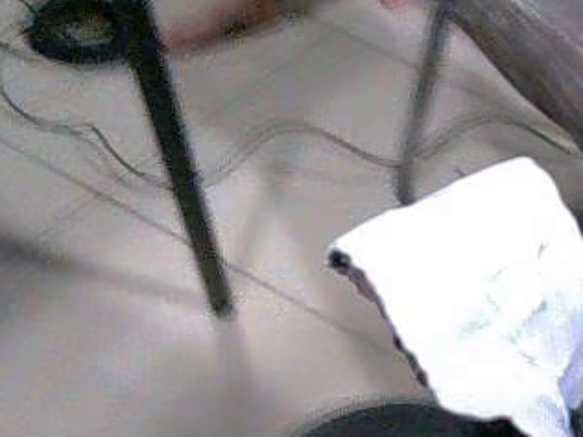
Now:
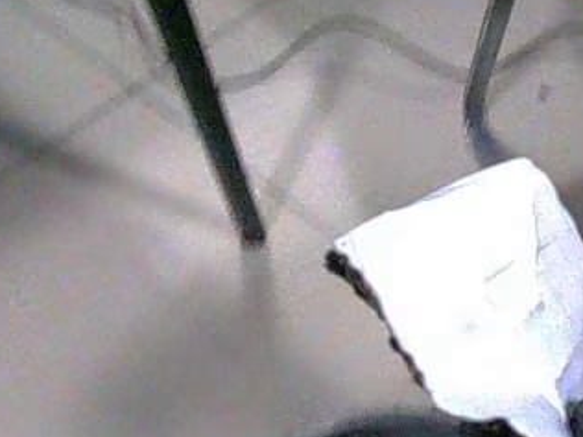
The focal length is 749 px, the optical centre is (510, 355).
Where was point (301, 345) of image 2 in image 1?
[276, 394]
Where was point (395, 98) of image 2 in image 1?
[335, 185]
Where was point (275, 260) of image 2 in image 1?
[245, 324]
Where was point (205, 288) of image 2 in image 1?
[184, 355]
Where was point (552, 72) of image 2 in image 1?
[465, 159]
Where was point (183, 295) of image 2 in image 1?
[164, 363]
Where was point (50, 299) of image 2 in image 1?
[41, 378]
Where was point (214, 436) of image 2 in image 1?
out of view
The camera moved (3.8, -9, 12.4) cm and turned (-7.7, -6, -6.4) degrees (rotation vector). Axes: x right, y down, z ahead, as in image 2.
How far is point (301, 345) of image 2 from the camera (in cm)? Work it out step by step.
Same point in image 1: (276, 394)
Lens distortion: small
With the camera's turn undone = (276, 394) rotated by (7.7, 6, 6.4) degrees = (362, 272)
Parallax in y = 272 - 345 = -73 px
Pixels from centre = 272 - 355 = -83 px
Depth = (focal length * move down - pixels from centre * move ahead) / parallax = (749 * (-9) - (-83) * 12.4) / (-73) = (-6741 - (-1029.2)) / (-73) = -5711.8 / (-73) = 78.2 cm
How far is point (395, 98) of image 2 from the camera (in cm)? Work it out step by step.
Same point in image 1: (335, 185)
Lens distortion: small
With the camera's turn undone = (335, 185) rotated by (7.7, 6, 6.4) degrees = (436, 65)
Parallax in x = 436 - 395 = 41 px
Pixels from centre = 436 - 510 = -74 px
Depth = (focal length * move right - pixels from centre * move ahead) / parallax = (749 * 3.8 - (-74) * 12.4) / 41 = (2846.2 - (-917.6)) / 41 = 3763.8 / 41 = 91.8 cm
